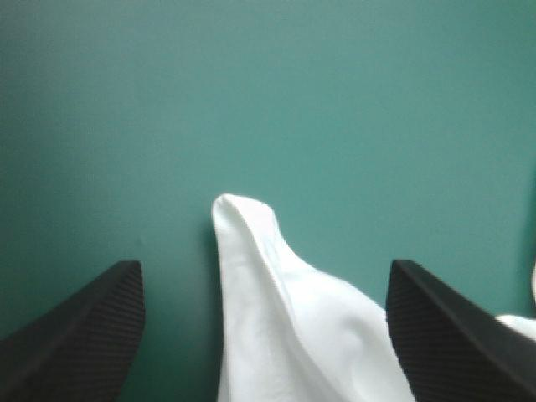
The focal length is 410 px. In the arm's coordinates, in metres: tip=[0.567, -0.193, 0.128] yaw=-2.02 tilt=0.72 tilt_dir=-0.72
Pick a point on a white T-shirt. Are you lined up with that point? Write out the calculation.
White T-shirt: pixel (276, 327)
Spot straight below the gripper: (245, 297)
Gap right in the picture ≈ 0.012 m
Gap up in the picture ≈ -0.011 m
Picture right, in the arm's axes = (cos(yaw), sin(yaw)) = (cos(-2.02), sin(-2.02)) = (-0.434, -0.901)
Picture up, in the arm's axes = (-sin(yaw), cos(yaw)) = (0.901, -0.434)
Move = gap right × picture right + gap up × picture up = 0.012 × (-0.434, -0.901) + (-0.011) × (0.901, -0.434) = (-0.015, -0.006) m
Goal = tip + move = (0.567, -0.193) + (-0.015, -0.006) = (0.552, -0.199) m
Length of the move = √((-0.015)² + (-0.006)²) = 0.016 m
Lined up (within 0.02 m)? 0.016 < 0.02, so yes
